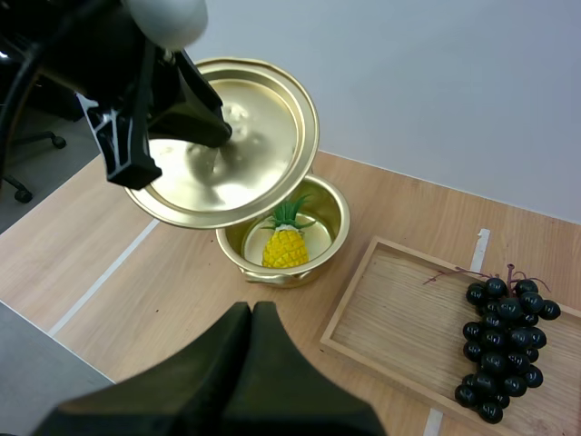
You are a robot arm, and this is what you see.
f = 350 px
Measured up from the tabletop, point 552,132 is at 5 inches.
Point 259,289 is 0 inches above the tabletop.
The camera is 16 inches above the tabletop.
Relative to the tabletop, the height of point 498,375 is 2 inches.
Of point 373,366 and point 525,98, point 525,98 is higher.
